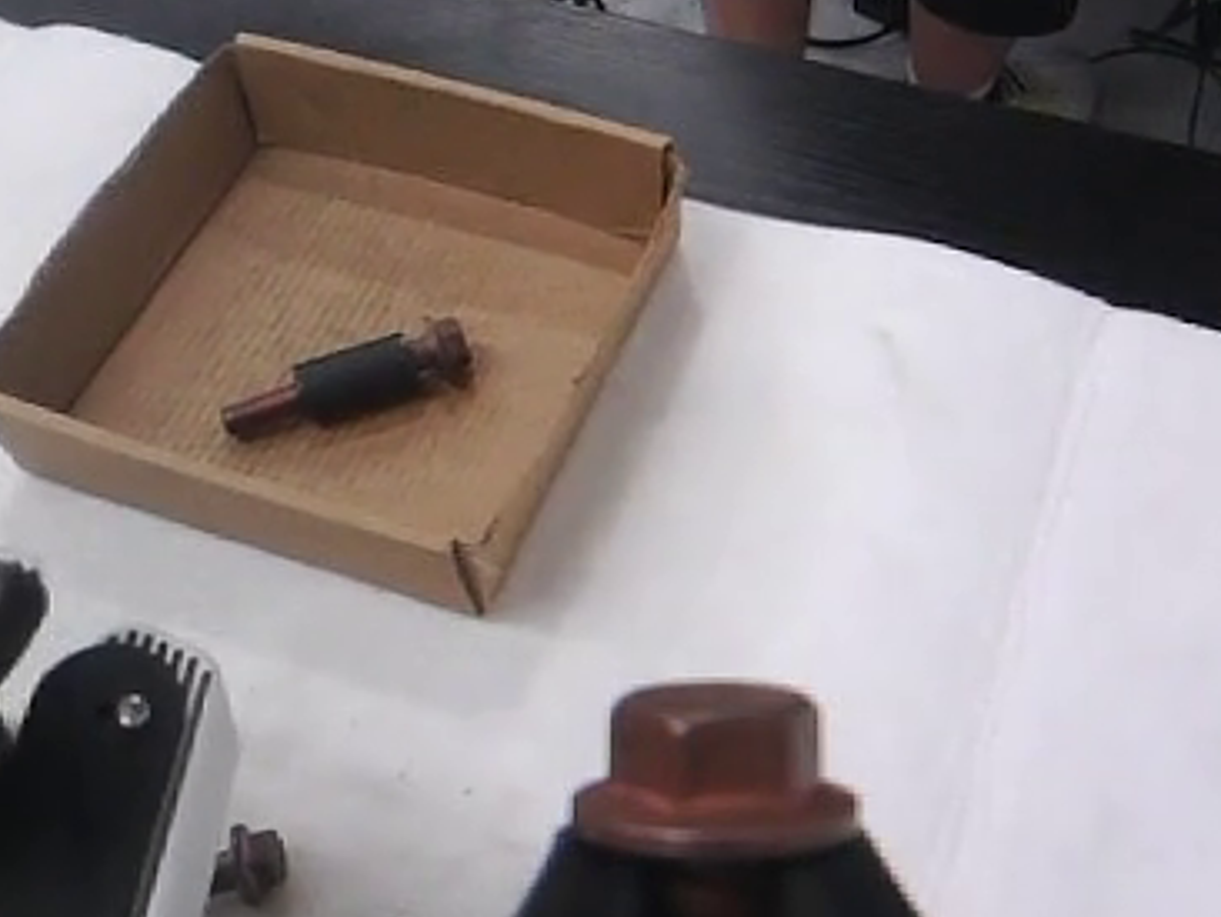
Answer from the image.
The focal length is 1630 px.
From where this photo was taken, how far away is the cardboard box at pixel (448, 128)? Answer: The camera is 52.1cm from the cardboard box at pixel (448, 128).
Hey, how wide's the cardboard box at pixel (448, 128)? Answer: Maybe 16.5cm.
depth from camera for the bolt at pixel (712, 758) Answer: 11.0cm from the camera.
